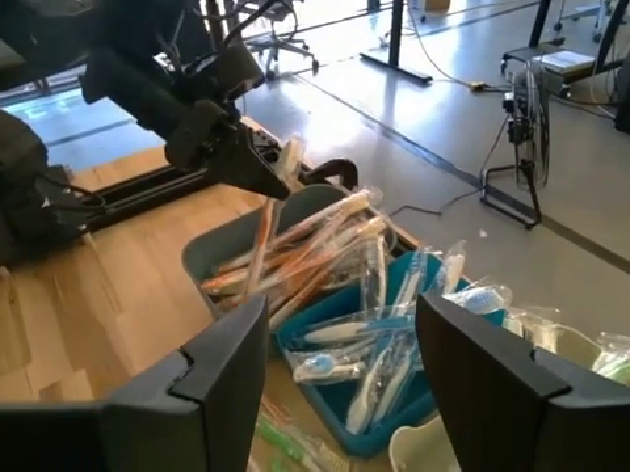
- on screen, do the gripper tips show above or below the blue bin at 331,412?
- Above.
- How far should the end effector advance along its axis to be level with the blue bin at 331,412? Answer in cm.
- 16.1 centimetres.
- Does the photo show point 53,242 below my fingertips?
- No.
